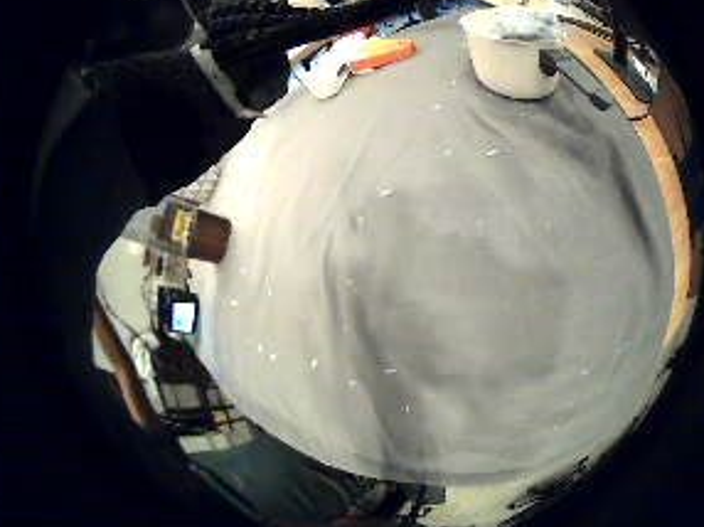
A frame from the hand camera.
> How far into the scene is the spot at column 237, row 153, counting from the camera (cm)? Number only.
52.8
> Taking depth into account, what's the distance between the spot at column 321, row 373 and the spot at column 237, row 153 (cm)? Number only.
69.3
> Tell me the distance from the camera to the spot at column 321, row 373. Measure in cm. Number only.
20.5
> depth of the spot at column 267, row 259
Measure in cm. Number only.
28.9
